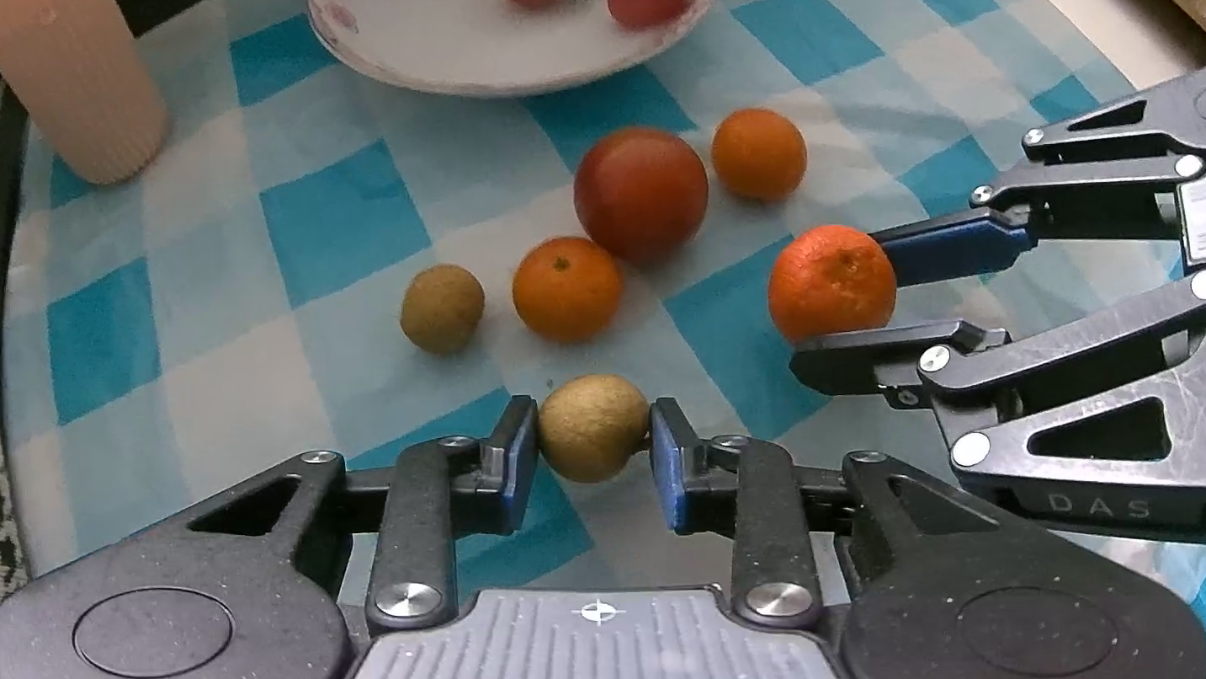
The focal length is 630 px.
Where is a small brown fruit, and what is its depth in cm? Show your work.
Pixel: (592, 441)
Edge pixels: (594, 374), (594, 483)
Size in the image = 483 - 374 = 109 px
Physical size: about 2.5 cm
Depth = focal length * physical size / size in the image = 630 * 2.5 / 109 = 14.4 cm
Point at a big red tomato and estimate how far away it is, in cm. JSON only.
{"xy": [642, 193], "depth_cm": 17.4}
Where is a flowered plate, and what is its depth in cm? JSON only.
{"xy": [432, 37], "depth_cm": 24.3}
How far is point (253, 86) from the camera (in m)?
0.241
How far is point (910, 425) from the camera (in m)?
0.173
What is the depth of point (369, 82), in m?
0.240
